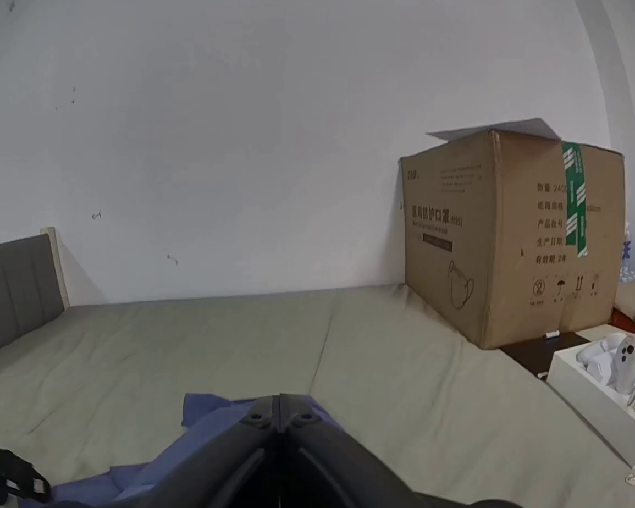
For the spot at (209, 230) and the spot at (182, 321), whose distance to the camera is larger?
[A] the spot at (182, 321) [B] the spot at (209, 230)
B
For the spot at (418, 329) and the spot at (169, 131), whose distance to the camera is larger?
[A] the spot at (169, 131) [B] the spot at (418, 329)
A
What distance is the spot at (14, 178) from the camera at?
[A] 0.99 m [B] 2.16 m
A
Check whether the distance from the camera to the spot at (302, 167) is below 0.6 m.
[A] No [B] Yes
A
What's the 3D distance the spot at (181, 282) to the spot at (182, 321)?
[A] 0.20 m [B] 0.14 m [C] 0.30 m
C
